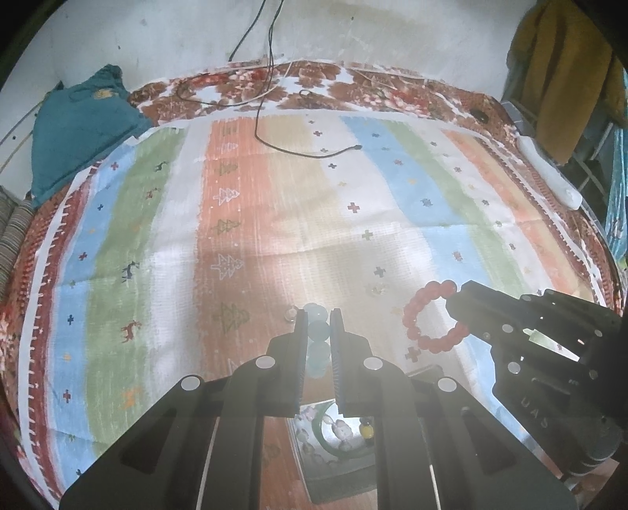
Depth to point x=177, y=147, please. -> 409 mm
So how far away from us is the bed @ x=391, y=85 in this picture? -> 681 mm
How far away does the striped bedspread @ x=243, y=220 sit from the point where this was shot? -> 326 mm
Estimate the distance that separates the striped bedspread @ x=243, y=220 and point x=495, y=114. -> 1152 mm
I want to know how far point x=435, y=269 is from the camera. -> 314 mm
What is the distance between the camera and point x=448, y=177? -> 461 mm
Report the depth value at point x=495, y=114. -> 717 mm
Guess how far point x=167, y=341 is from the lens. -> 220 mm
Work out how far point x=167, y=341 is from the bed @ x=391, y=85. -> 961 mm
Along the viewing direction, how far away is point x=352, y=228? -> 337 mm
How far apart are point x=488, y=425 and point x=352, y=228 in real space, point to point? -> 309 mm
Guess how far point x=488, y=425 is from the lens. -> 41 mm
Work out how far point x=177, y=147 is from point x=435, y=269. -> 535 mm
